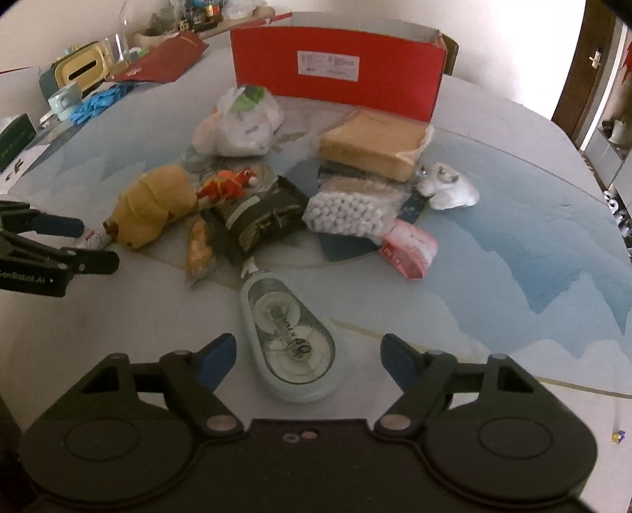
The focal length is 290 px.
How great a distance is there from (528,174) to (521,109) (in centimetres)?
28.0

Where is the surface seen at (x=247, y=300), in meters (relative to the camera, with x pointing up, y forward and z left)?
(-0.018, 0.169, 0.036)

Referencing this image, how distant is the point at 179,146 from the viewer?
29.7 centimetres

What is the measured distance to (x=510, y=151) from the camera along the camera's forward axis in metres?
0.300

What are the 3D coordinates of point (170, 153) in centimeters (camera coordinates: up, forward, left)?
(13.3, 29.1, 15.8)

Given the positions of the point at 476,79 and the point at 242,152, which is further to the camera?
the point at 476,79

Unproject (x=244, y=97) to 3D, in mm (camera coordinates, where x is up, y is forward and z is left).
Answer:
(162, 239, 61)

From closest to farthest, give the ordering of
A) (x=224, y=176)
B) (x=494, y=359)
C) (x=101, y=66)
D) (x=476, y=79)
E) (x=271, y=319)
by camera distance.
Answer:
(x=494, y=359), (x=271, y=319), (x=224, y=176), (x=101, y=66), (x=476, y=79)

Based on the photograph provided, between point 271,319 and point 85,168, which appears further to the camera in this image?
point 85,168

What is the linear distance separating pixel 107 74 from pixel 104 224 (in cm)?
73.7

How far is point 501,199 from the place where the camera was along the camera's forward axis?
243 mm

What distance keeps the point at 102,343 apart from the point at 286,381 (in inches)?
5.36

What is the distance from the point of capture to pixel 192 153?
261 millimetres

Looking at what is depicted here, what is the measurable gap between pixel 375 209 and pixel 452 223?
0.311 feet

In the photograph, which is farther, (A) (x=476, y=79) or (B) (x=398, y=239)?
(A) (x=476, y=79)

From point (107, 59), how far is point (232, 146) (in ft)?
2.233

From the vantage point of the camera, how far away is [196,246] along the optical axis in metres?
0.190

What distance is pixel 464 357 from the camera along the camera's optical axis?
160mm

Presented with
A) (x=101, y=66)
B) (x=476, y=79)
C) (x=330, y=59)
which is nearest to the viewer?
(x=330, y=59)

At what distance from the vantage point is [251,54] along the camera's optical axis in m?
0.313

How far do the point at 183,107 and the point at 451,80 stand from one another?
49.0 cm

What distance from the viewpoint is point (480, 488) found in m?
0.033

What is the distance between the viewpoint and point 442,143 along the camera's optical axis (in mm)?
295
